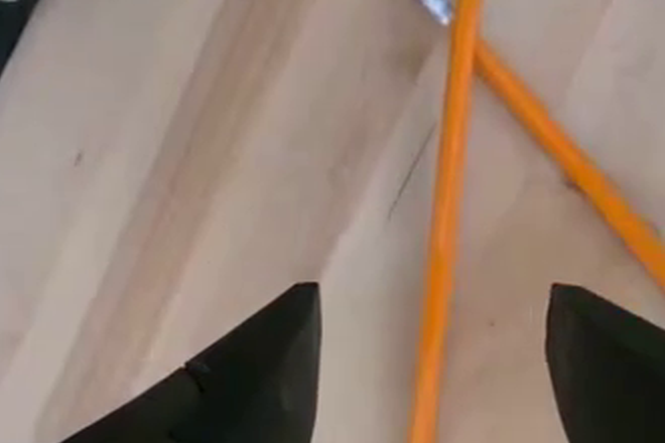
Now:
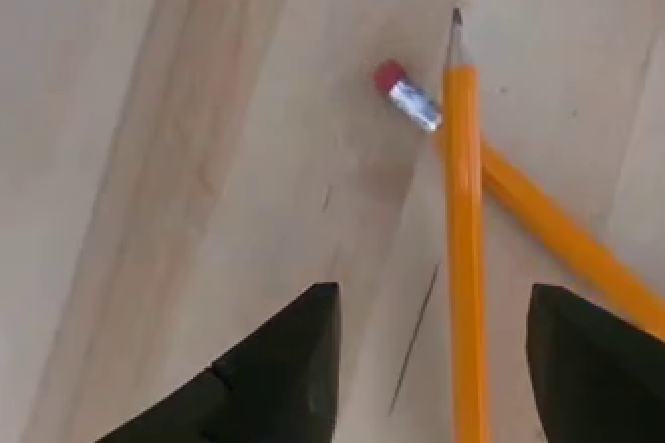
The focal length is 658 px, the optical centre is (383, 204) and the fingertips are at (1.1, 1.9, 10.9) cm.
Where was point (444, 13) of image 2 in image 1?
out of view
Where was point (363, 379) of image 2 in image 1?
[371, 197]
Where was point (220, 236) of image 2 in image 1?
[284, 90]
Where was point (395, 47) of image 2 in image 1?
out of view
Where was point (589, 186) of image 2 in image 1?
[552, 80]
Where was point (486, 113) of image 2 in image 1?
[486, 18]
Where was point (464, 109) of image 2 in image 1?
[469, 11]
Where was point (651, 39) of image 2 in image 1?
out of view
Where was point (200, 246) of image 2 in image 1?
[271, 91]
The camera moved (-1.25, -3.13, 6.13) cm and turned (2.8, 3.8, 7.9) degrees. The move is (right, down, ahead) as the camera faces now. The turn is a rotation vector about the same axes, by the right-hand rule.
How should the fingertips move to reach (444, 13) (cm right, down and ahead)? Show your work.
Same point in image 1: out of view, so can't triangulate
Depth by eye ≈ 15.8 cm
Right of the camera = (x - centre x) · depth / focal length = (444 - 383) · 15.8 / 658 = 1.5 cm
Down from the camera = (y - centre y) · depth / focal length = (13 - 204) · 15.8 / 658 = -4.6 cm
Offset = (right, down, depth) - fingertips = (1.5, -4.6, 15.8) - (1.1, 1.9, 10.9) = (0.4, -6.5, 4.9) cm
Between the fingers? no
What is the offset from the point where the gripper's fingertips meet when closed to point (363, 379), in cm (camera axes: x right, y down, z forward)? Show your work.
Same point in image 1: (371, 197)
Lens distortion: small
Without the rotation = (371, 197) rotated by (-2.8, -3.8, -7.9) degrees = (329, 234)
Disparity in y = 234 - 379 = -145 px
Pixels from centre = 234 - 204 = 30 px
Depth = (focal length · move down - pixels from centre · move ahead) / disparity = (658 · (-3.13) - 30 · 6.13) / (-145) = (-2059.54 - 183.9) / (-145) = -2243.44 / (-145) = 15.5 cm
Right of the camera = (x - centre x) · depth / focal length = (363 - 383) · 15.5 / 658 = -0.5 cm
Down from the camera = (y - centre y) · depth / focal length = (379 - 204) · 15.5 / 658 = 4.1 cm
Offset = (right, down, depth) - fingertips = (-0.5, 4.1, 15.5) - (1.1, 1.9, 10.9) = (-1.6, 2.2, 4.6) cm
Between the fingers? no
